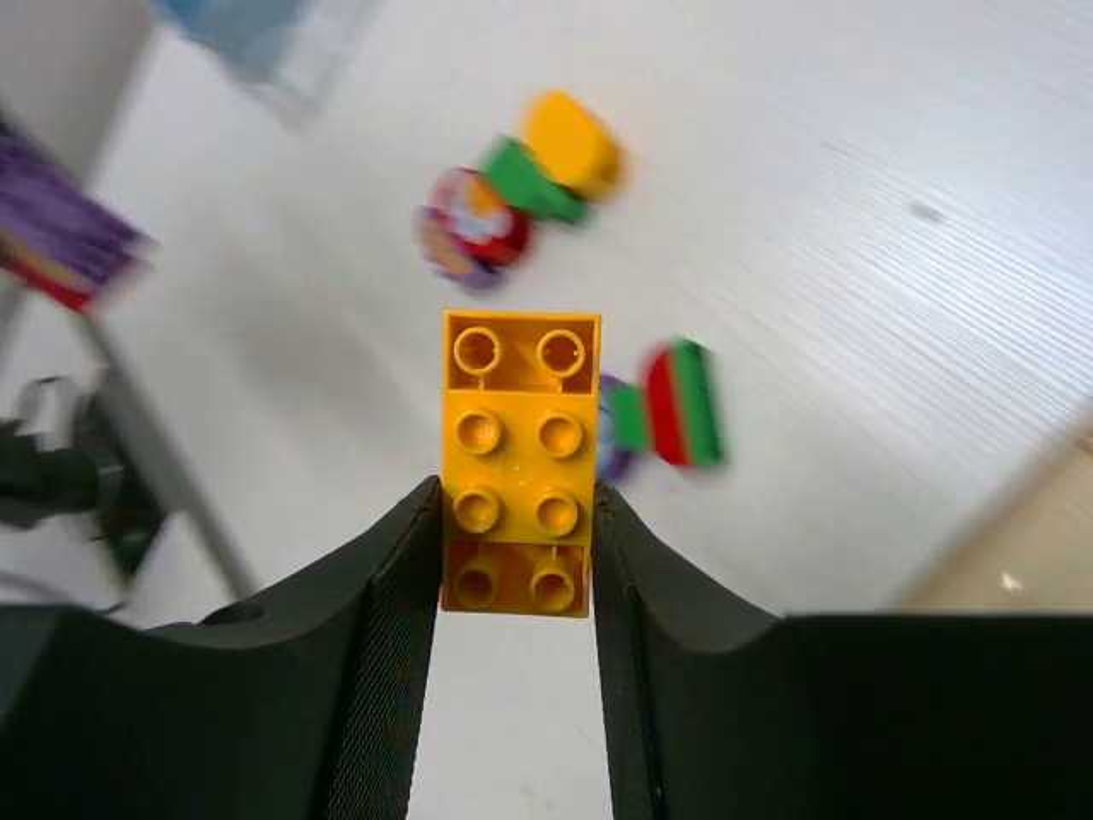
From the image, estimate how long the yellow brick at pixel (x=521, y=462) really is. Give it in m. Round it. Leave out the unit.
0.06
Determine the physical width of the yellow brick at pixel (x=521, y=462). Give it in m. Round it. Leave out the unit.
0.03
For this image, determine the depth of the yellow brick at pixel (x=521, y=462). Give it in m. Round it. Leave out the unit.
0.13
